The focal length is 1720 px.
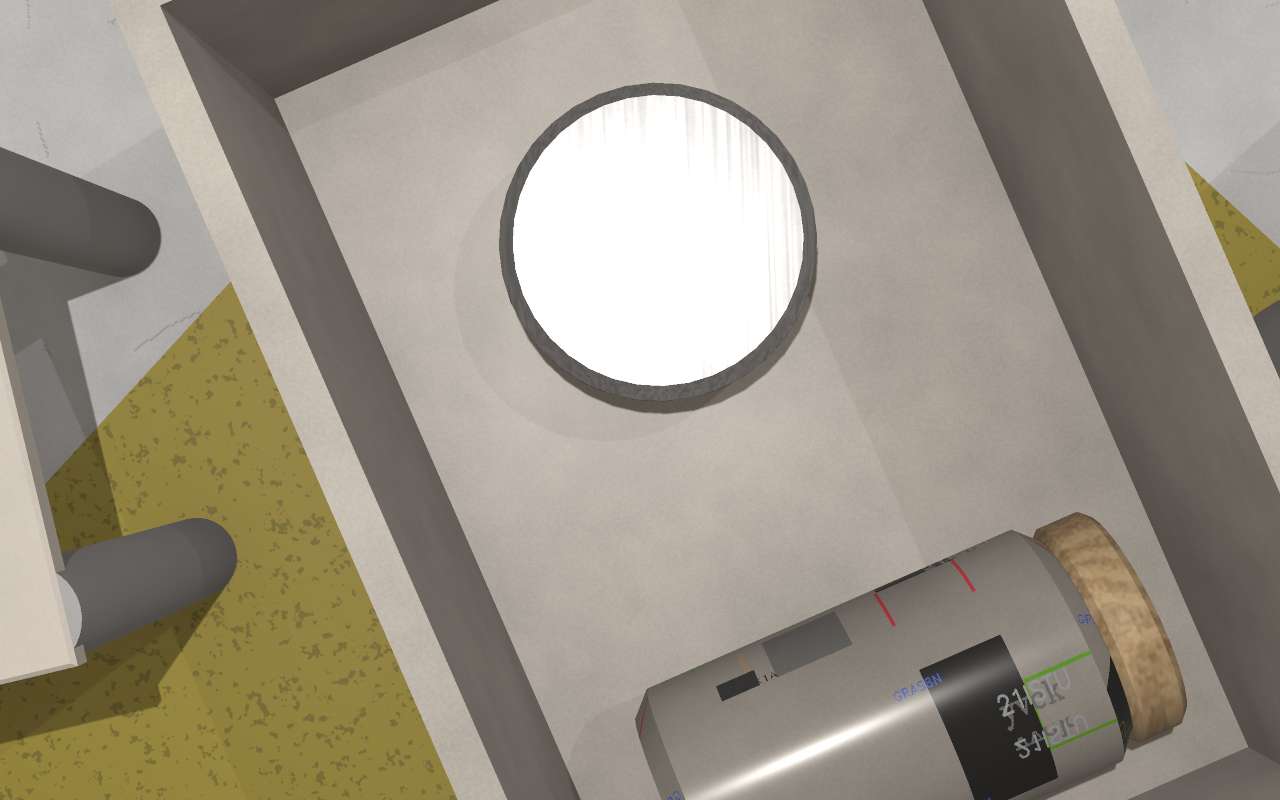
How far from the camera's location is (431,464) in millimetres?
486

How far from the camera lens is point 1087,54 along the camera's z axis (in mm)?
374

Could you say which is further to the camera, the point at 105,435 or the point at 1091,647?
the point at 105,435

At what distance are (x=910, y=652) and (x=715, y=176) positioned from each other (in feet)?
0.438

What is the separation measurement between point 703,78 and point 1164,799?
24.0cm

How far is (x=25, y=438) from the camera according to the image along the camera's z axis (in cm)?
35.8

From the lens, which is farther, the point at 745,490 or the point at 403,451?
the point at 745,490

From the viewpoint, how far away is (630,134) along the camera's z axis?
0.456 m

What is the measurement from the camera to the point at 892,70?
19.33 inches

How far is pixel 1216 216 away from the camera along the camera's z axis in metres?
0.494

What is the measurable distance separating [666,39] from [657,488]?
128 mm

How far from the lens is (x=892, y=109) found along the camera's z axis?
1.611ft

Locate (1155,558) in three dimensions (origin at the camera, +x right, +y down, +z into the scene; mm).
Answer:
(147, 45, 491)

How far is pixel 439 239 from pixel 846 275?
11.6 cm

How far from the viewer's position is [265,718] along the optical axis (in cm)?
49.4

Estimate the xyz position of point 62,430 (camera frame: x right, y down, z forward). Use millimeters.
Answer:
(-166, 9, 496)
